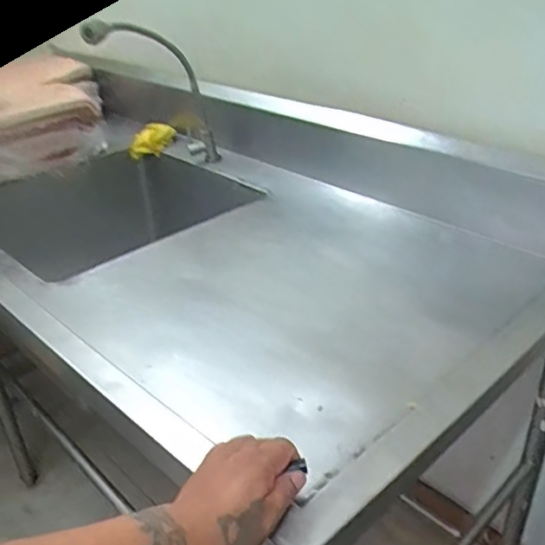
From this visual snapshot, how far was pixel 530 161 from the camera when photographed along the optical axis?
3.086ft

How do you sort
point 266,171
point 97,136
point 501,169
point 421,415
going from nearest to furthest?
1. point 421,415
2. point 501,169
3. point 266,171
4. point 97,136

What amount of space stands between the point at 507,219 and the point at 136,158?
42.12 inches

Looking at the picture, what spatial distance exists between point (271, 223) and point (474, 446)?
26.20 inches

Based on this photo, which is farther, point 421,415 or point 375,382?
point 375,382

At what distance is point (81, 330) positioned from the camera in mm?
850

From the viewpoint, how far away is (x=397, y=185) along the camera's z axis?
49.12 inches

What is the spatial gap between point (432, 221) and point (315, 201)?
244 mm

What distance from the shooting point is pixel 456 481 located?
4.221 feet

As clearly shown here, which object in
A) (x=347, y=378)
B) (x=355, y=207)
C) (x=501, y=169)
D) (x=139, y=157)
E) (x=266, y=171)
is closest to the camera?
(x=347, y=378)

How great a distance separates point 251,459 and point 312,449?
14.2 centimetres

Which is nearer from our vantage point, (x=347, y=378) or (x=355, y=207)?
(x=347, y=378)

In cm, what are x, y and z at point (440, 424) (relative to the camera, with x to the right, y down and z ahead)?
(17.3, 15.6, 59.8)

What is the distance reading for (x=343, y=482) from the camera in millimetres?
544

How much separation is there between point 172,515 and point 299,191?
0.90 metres

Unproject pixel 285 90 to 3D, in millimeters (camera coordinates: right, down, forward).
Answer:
(31, -445, 1419)

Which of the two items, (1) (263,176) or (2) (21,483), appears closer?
(1) (263,176)

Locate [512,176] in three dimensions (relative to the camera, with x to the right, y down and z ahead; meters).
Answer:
(0.396, -0.158, 0.958)

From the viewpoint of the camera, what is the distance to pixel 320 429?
0.65m

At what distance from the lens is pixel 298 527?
514 millimetres

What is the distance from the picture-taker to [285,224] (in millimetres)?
1092

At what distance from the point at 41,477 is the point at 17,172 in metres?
0.84

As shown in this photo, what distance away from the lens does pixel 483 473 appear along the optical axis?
1.28 m
